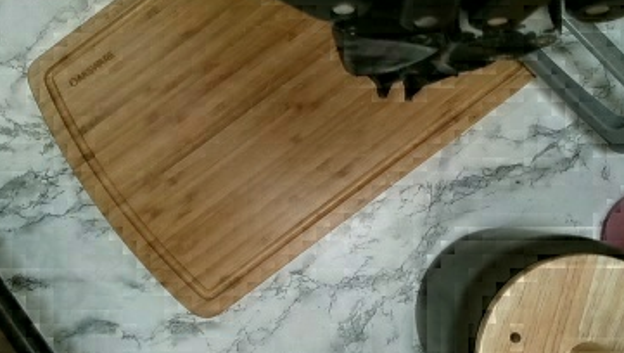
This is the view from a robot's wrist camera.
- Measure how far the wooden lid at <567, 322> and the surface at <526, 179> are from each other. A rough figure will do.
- about 188 millimetres
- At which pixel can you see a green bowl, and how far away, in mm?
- not found
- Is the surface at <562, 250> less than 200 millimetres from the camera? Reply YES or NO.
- NO
